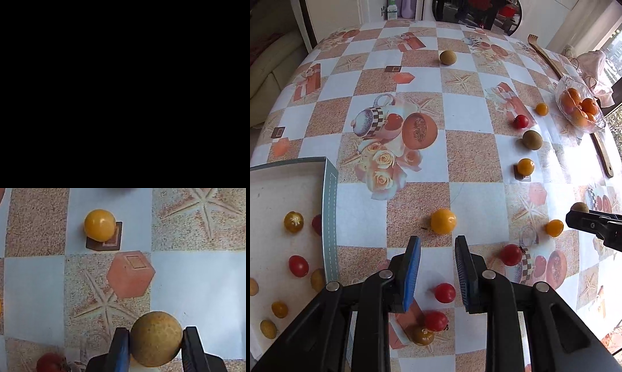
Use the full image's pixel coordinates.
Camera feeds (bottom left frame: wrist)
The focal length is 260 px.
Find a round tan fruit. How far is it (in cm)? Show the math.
Location: (156, 338)
Edges: (156, 311), (156, 367)
Apparent span = 367 - 311 = 56 px
Physical span ≈ 2.5 cm
Distance = focal length · physical span / apparent span = 260 · 2.5 / 56 = 11.6 cm
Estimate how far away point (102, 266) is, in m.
0.17
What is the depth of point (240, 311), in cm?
14.9
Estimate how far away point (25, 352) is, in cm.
18.4
